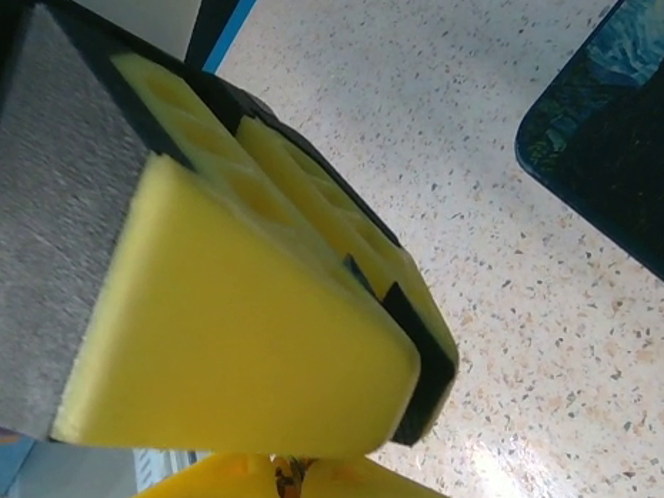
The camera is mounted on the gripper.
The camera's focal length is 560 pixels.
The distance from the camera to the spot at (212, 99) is 0.110 meters.
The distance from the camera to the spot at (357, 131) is 0.365 meters.
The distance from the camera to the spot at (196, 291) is 0.057 meters.
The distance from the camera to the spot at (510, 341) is 0.236 meters.
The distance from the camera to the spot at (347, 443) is 0.065 meters.
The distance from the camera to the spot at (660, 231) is 0.131 meters.
